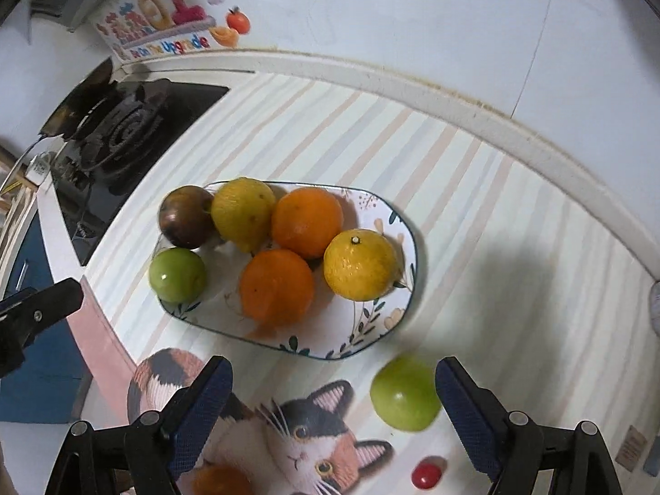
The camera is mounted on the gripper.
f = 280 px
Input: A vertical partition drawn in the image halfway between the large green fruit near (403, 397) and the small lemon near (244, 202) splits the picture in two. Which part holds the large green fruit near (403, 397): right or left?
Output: Right.
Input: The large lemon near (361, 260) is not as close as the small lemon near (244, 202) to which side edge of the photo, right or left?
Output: Left.
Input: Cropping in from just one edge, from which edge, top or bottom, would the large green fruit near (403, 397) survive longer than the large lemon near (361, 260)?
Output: Top.
